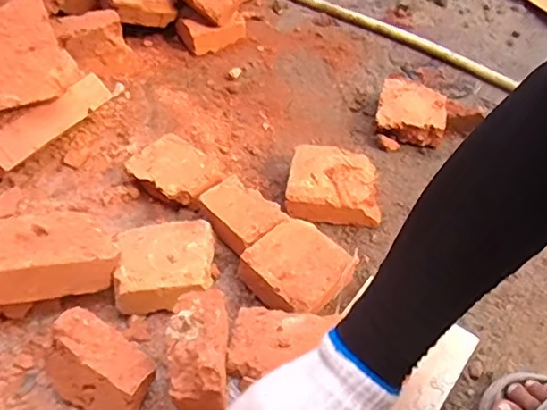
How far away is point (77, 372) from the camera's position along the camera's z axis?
0.615m

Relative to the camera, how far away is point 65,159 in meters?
0.903

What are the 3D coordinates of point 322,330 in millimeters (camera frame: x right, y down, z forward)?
(56, 140, 650)

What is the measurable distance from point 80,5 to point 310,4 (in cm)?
43.3

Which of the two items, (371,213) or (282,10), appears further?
(282,10)

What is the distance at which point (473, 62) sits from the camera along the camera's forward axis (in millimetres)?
1049

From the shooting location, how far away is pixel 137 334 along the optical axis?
0.702 m

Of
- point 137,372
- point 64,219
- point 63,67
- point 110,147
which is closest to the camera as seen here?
point 137,372

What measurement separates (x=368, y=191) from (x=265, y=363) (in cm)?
28.5

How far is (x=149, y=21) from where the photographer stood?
105.5 cm

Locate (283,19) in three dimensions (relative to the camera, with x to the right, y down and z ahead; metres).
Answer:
(0.022, -0.370, 1.142)

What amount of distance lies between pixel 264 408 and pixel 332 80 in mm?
728

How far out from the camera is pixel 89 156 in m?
0.902

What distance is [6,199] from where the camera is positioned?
2.750 ft

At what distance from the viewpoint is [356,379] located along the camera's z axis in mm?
409

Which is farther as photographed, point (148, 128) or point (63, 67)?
point (148, 128)

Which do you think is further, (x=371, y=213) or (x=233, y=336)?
(x=371, y=213)

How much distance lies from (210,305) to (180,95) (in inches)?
19.72

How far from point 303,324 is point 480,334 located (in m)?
0.228

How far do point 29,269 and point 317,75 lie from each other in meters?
0.592

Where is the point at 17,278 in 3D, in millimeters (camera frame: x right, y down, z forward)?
(-270, 77, 650)

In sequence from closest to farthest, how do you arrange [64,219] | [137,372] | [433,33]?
[137,372], [64,219], [433,33]

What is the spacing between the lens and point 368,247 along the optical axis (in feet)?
2.595
